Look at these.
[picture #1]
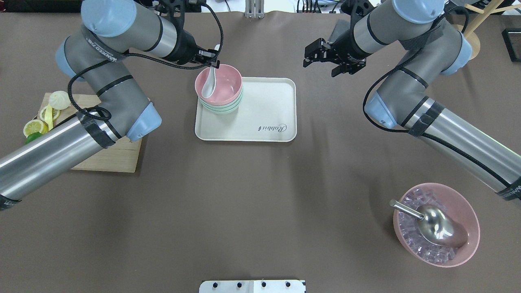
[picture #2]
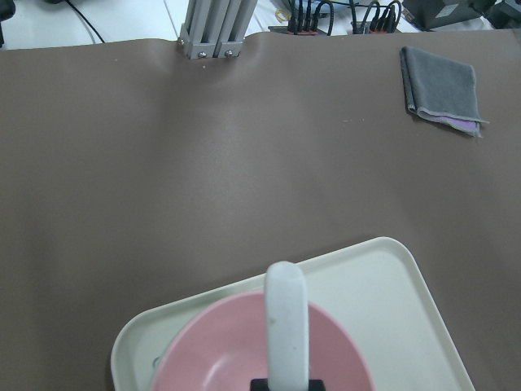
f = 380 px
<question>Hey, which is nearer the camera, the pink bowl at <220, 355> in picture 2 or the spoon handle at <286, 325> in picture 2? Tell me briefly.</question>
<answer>The spoon handle is nearer the lens.</answer>
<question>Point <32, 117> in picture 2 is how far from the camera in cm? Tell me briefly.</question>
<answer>Roughly 34.5 centimeters.</answer>
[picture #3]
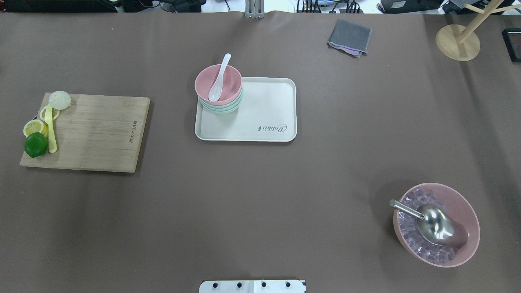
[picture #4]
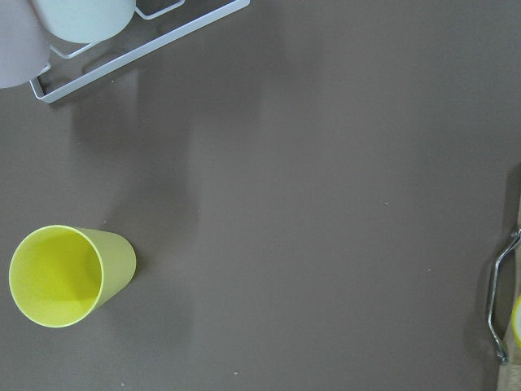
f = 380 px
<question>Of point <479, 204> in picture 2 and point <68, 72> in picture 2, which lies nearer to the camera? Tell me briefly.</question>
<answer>Point <68, 72> in picture 2, by the look of it.</answer>
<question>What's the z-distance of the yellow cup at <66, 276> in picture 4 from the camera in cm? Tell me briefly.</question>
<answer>33.9 centimeters from the camera.</answer>
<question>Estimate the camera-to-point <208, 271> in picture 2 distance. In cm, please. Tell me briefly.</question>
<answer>34.1 centimeters from the camera.</answer>
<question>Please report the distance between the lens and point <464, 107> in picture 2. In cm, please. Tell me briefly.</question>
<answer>Looks like 55.2 centimeters.</answer>
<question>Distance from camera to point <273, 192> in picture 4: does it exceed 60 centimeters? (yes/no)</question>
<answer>No</answer>
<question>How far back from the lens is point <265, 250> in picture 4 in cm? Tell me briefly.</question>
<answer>About 35.1 centimeters.</answer>
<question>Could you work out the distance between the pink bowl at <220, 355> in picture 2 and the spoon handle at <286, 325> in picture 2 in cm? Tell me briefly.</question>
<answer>Around 14.6 centimeters, point to point.</answer>
